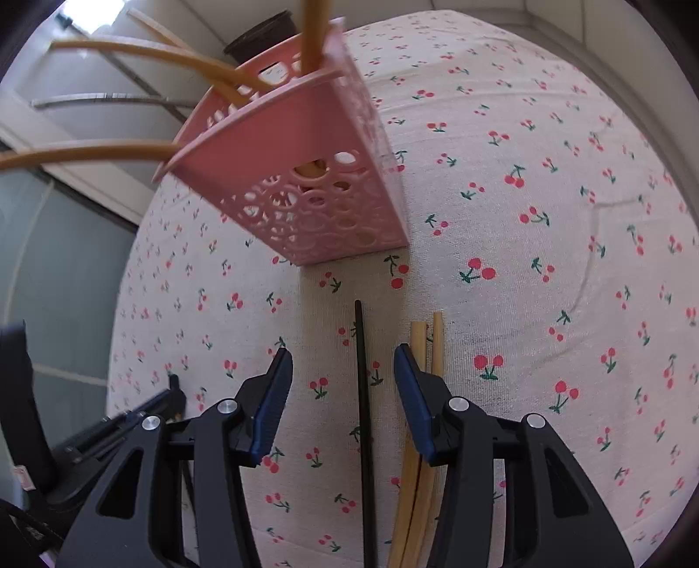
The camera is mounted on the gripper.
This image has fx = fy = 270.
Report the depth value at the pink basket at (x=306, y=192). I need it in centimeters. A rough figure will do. 10 cm or so.
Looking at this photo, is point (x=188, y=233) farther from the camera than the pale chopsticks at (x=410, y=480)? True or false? True
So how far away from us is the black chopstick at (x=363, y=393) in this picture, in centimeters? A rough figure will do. The black chopstick at (x=363, y=393) sits about 12 cm away.
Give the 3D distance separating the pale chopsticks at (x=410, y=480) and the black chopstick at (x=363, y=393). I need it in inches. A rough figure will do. Roughly 2 in in a straight line.
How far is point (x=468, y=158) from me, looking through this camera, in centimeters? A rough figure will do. Approximately 14 cm.
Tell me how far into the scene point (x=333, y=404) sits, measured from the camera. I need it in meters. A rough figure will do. Approximately 0.13 m.
